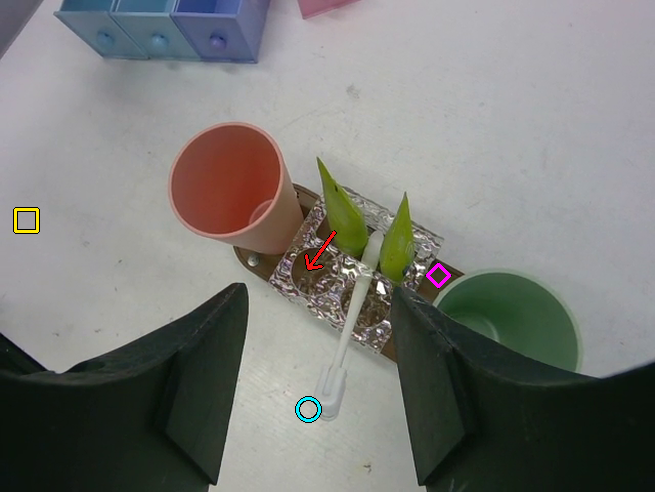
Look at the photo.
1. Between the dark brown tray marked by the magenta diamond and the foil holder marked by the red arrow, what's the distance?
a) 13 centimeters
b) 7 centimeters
a
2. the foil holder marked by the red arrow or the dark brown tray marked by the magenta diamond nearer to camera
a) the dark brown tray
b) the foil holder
b
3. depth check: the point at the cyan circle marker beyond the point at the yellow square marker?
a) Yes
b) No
b
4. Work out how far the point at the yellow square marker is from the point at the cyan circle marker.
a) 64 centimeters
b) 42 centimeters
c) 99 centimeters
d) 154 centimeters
b
